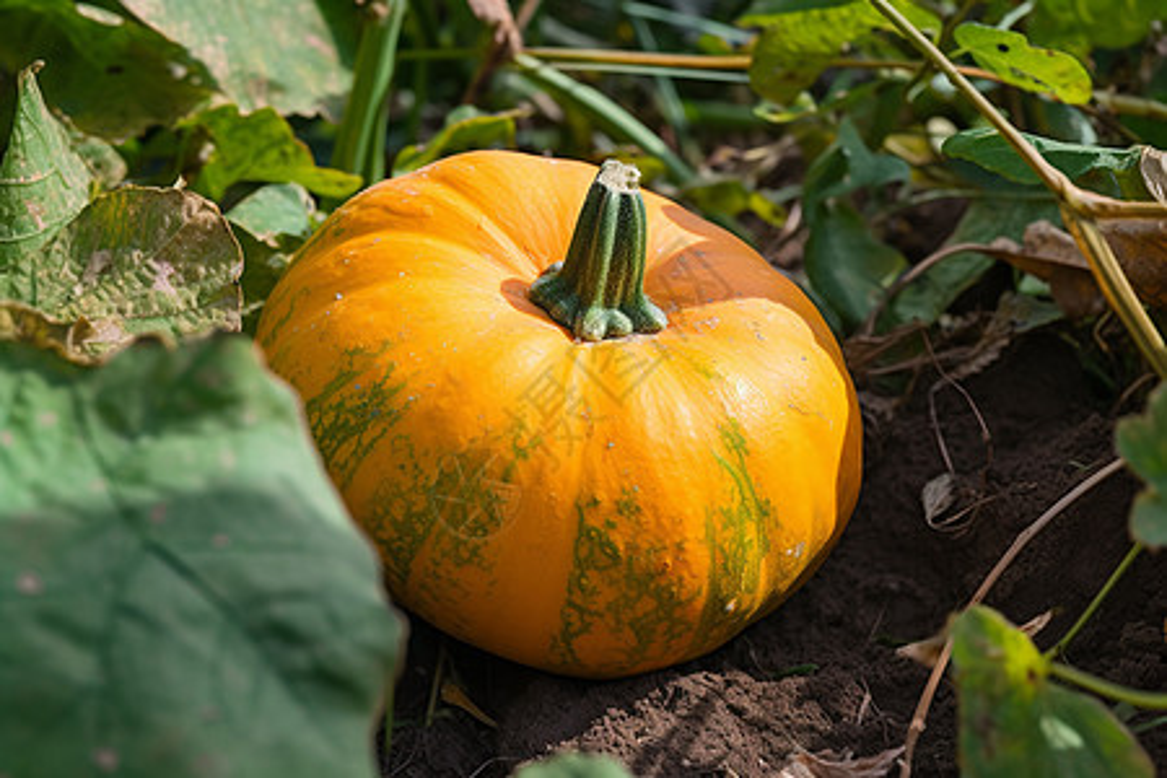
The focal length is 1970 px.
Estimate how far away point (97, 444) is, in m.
0.67
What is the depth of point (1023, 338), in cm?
104.1
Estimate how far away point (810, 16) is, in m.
1.09
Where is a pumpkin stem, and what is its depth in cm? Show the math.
Position in the image: (602, 263)
Endpoints: (589, 338), (621, 164)
Span in pixels = √((621 − 589)² + (338 − 164)²) = 177 px
Physical span ≈ 7.8 cm
Distance from the camera = focal length × physical span / span in pixels = 1970 × 7.8 / 177 = 86.8 cm
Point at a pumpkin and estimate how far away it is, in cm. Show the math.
Position in the image: (569, 411)
Endpoints: (304, 250), (818, 561)
Span in pixels = √((818 − 304)² + (561 − 250)²) = 601 px
Physical span ≈ 25.8 cm
Distance from the camera = focal length × physical span / span in pixels = 1970 × 25.8 / 601 = 84.6 cm
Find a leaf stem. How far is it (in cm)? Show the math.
Position in the image: (1095, 600)
Endpoints: (1051, 657), (1139, 543)
Span in pixels = √((1139 − 1051)² + (657 − 543)²) = 144 px
Physical span ≈ 5.6 cm
Distance from the camera = focal length × physical span / span in pixels = 1970 × 5.6 / 144 = 76.6 cm
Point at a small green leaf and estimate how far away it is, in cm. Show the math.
Position in the image: (141, 265)
Endpoints: (22, 271), (239, 260)
Span in pixels = √((239 − 22)² + (271 − 260)²) = 217 px
Physical span ≈ 9.6 cm
Distance from the camera = focal length × physical span / span in pixels = 1970 × 9.6 / 217 = 87.2 cm
